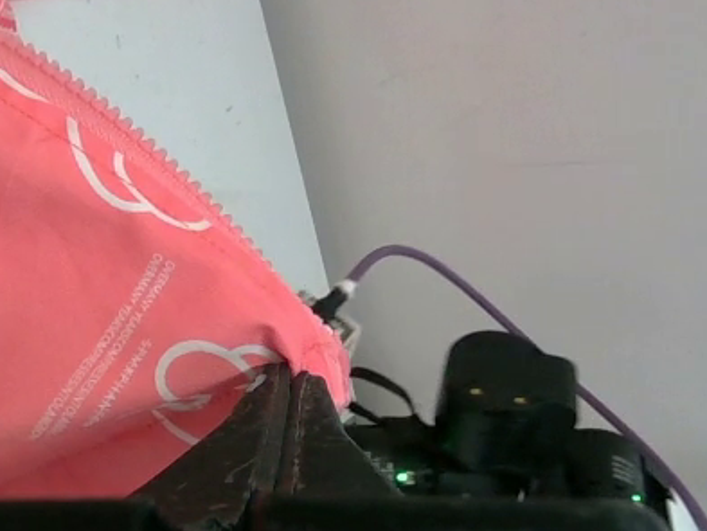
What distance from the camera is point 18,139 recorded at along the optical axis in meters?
0.150

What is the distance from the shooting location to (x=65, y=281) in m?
0.149

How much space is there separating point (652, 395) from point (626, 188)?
0.683 ft

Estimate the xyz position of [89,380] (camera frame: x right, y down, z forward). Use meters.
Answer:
(-0.056, 0.025, 0.147)

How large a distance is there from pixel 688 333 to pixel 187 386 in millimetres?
661

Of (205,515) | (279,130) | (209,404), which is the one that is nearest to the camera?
(205,515)

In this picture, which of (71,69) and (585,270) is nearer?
(71,69)

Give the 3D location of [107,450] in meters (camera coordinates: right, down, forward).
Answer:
(-0.055, 0.041, 0.152)

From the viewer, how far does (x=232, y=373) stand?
0.142 m

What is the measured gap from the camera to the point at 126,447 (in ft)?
0.495

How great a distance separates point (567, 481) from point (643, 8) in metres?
0.522

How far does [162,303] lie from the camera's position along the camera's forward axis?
146mm

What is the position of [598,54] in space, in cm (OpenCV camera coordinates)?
(23.8, -20.4, 71.1)

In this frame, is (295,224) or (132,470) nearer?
(132,470)

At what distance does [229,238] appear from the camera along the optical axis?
148 millimetres

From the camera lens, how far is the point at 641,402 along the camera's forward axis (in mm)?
719

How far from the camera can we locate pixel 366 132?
32.15 inches

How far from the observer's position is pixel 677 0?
680 millimetres

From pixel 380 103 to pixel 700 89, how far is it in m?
0.320

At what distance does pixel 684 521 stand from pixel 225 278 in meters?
0.330

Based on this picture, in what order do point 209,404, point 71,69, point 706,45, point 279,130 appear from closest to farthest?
point 209,404 → point 71,69 → point 706,45 → point 279,130

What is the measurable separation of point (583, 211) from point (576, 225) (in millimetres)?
16
